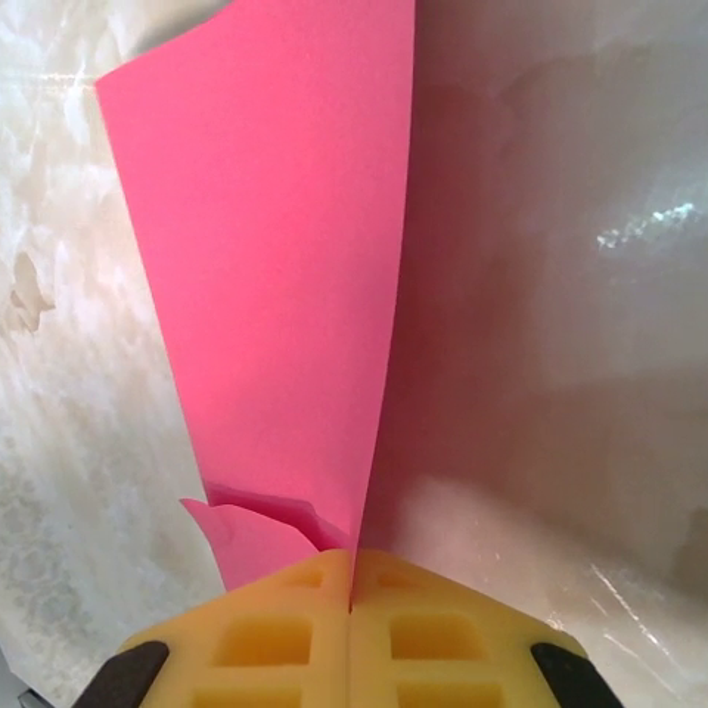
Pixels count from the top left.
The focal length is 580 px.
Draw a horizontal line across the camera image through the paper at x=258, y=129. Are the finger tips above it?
no
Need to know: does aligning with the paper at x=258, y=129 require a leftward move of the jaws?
yes
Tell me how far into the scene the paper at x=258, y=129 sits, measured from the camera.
about 10.9 cm
